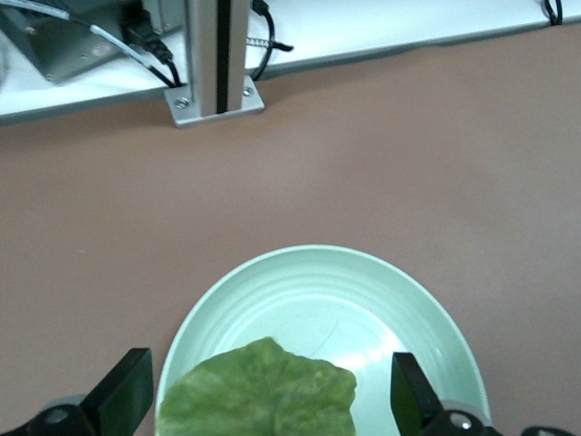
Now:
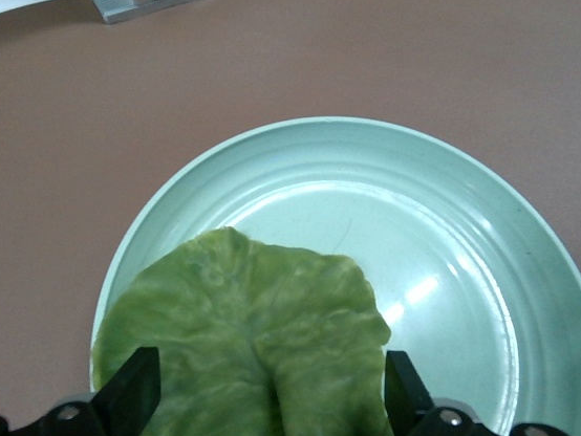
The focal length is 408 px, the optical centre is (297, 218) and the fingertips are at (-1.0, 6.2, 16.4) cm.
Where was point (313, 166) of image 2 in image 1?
[316, 276]
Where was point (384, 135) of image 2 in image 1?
[370, 264]
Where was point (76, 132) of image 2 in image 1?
[147, 220]
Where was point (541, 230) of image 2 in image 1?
[457, 339]
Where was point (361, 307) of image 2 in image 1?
[343, 407]
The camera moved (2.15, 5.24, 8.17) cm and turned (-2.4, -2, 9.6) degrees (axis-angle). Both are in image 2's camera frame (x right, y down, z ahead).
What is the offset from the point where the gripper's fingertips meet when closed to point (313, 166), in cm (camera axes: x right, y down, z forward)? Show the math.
Match in image 1: (316, 276)
Lens distortion: small
Corrected for the turn = (316, 276) rotated by (2.4, 2, -9.6) degrees = (338, 254)
Parallax in y = 254 - 166 = 88 px
Pixels from centre = 254 - 218 = 36 px
Depth = (focal length * move down - pixels from centre * move ahead) / parallax = (408 * 5.24 - 36 * 8.17) / 88 = (2137.92 - 294.12) / 88 = 1843.8 / 88 = 21.0 cm
Right of the camera = (x - centre x) * depth / focal length = (313 - 297) * 21.0 / 408 = 0.8 cm
Down from the camera = (y - centre y) * depth / focal length = (166 - 218) * 21.0 / 408 = -2.7 cm
From the fingertips = (right, down, depth) - fingertips = (0.8, -2.7, 21.0) - (-1.0, 6.2, 16.4) = (1.8, -8.9, 4.6) cm
Would the fingertips close on that exact spot? no
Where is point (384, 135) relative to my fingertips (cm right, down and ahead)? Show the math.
Match in image 1: (370, 264)
Lens distortion: small
Corrected for the turn = (370, 264) rotated by (2.4, 2, -9.6) degrees = (390, 233)
Parallax in y = 233 - 135 = 98 px
Pixels from centre = 233 - 218 = 15 px
Depth = (focal length * move down - pixels from centre * move ahead) / parallax = (408 * 5.24 - 15 * 8.17) / 98 = (2137.92 - 122.55) / 98 = 2015.37 / 98 = 20.6 cm
Right of the camera = (x - centre x) * depth / focal length = (384 - 297) * 20.6 / 408 = 4.4 cm
Down from the camera = (y - centre y) * depth / focal length = (135 - 218) * 20.6 / 408 = -4.2 cm
From the fingertips = (right, down, depth) - fingertips = (4.4, -4.2, 20.6) - (-1.0, 6.2, 16.4) = (5.4, -10.4, 4.2) cm
Would the fingertips close on that exact spot? no
